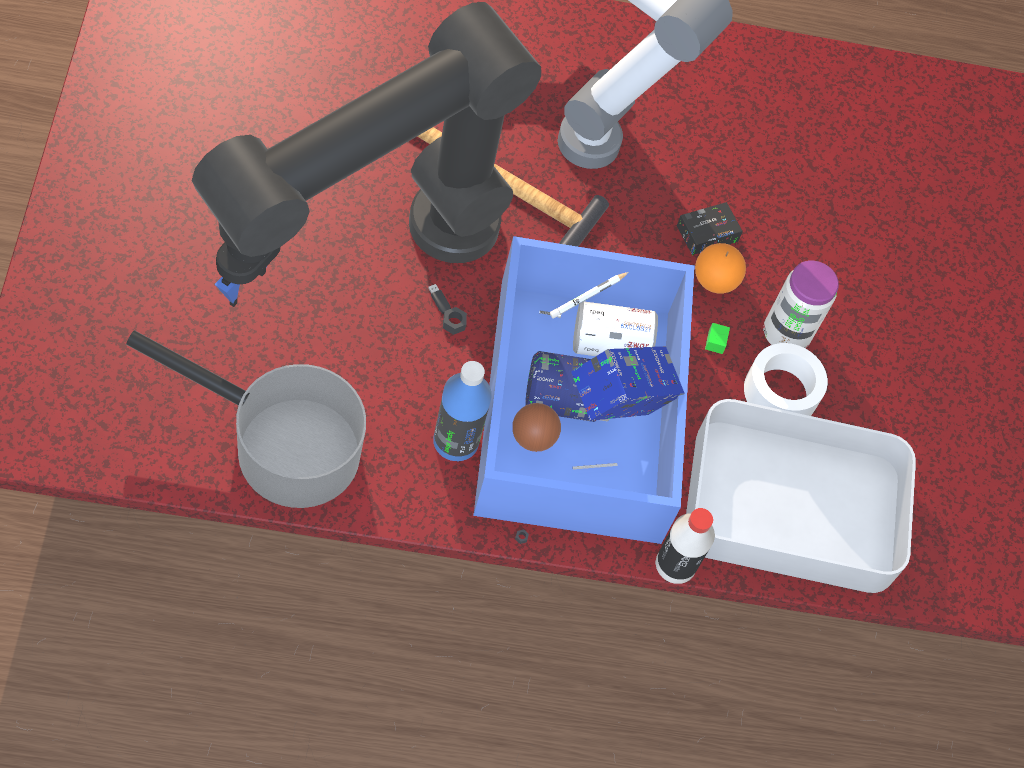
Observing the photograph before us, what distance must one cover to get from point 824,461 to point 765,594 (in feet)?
0.753

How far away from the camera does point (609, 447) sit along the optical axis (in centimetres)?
241.9

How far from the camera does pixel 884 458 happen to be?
2470 millimetres

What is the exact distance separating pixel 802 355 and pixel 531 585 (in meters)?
0.723

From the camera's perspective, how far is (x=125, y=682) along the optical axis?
2780 mm

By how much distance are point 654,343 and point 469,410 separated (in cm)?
30.2

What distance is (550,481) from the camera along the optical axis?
2.249 meters

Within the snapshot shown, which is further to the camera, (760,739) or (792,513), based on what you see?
(760,739)

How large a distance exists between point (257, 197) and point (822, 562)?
0.888 metres

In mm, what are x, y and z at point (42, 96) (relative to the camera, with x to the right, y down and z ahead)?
(-898, -550, 3303)

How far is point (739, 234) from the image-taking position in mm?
2601

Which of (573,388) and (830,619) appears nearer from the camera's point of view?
(573,388)

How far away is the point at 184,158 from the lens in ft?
8.388

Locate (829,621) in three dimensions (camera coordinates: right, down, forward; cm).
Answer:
(55.2, 41.3, 300.3)

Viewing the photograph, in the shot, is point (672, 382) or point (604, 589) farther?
point (604, 589)

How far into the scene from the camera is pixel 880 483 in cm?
245.1

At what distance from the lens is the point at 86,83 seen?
8.521 ft
